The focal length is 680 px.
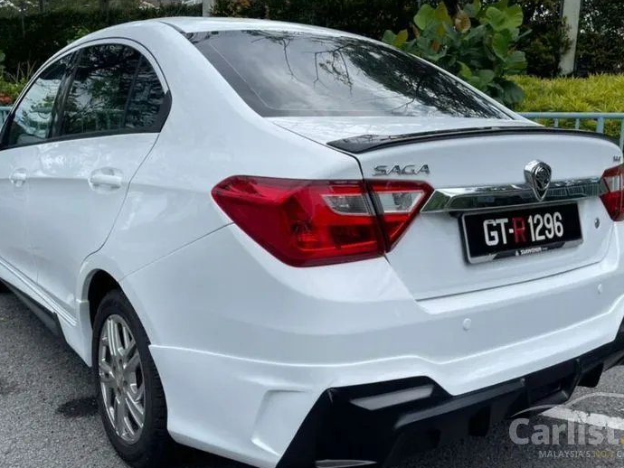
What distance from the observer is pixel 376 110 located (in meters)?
2.36

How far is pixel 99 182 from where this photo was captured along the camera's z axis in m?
2.52

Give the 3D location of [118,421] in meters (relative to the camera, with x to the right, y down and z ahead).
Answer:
(-0.72, 0.70, 2.50)

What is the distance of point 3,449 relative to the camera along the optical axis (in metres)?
2.62

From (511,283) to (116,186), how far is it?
4.53ft

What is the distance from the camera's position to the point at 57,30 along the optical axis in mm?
18678

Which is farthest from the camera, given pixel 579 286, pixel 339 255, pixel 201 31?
pixel 201 31

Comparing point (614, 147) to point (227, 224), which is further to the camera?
point (614, 147)

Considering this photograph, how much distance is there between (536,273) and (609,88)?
688 centimetres

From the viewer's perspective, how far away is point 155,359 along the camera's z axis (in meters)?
2.13

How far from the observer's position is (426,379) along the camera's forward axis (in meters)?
1.79

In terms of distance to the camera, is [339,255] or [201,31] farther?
[201,31]

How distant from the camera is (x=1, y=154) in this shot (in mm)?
3761

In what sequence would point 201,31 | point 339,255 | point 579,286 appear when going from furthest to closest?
point 201,31 > point 579,286 > point 339,255

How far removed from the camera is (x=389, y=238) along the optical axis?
180 centimetres

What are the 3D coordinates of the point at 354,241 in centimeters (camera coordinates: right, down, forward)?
(11, 2, 177)

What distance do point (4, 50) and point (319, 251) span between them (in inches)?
784

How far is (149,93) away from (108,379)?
108 cm

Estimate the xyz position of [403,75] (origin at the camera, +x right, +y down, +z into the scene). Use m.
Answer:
(0.37, -0.65, 2.76)

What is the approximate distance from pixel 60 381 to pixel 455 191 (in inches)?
89.1

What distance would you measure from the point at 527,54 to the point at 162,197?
11857 mm

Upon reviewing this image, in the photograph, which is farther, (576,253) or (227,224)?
(576,253)

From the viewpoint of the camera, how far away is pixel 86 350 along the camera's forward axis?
2736 millimetres
